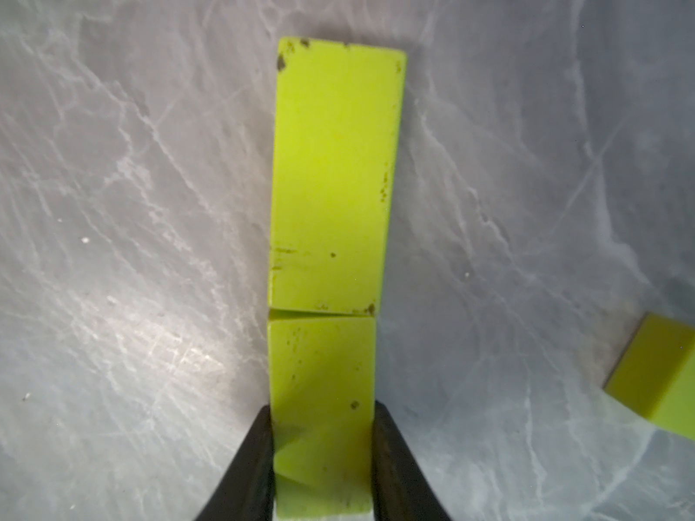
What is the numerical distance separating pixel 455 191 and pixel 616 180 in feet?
0.171

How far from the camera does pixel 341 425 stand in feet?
0.275

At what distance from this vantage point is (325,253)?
76mm

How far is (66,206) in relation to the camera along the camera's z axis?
77 millimetres

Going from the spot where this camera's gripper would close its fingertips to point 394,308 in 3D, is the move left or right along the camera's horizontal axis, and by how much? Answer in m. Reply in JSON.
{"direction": "right", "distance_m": 0.022}

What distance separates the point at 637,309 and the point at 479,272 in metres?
0.059

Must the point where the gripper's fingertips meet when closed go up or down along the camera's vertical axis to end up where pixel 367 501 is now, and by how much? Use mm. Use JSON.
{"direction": "down", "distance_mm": 17}

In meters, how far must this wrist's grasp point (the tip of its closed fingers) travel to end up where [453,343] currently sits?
0.048

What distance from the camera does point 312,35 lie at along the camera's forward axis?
3.07 inches

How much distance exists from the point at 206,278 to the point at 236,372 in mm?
30

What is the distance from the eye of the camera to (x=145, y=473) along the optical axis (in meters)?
0.096

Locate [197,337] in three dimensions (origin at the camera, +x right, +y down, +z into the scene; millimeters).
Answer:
(-48, 23, 90)

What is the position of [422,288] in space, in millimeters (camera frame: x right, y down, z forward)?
(24, 8, 96)

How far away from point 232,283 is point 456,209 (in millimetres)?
72

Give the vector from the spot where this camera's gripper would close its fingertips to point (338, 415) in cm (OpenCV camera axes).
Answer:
(0.4, -0.8, -1.3)

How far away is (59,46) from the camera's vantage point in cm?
7.0

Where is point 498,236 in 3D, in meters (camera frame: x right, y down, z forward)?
(0.047, -0.007, 0.097)

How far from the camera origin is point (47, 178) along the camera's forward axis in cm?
7.5

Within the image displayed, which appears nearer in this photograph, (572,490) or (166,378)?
(166,378)

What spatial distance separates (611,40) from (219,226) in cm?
12.6

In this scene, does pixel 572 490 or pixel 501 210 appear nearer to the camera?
pixel 501 210

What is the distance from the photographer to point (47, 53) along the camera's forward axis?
70mm

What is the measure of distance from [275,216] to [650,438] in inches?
6.20

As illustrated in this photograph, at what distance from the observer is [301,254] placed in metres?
0.075

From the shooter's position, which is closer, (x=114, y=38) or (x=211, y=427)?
(x=114, y=38)
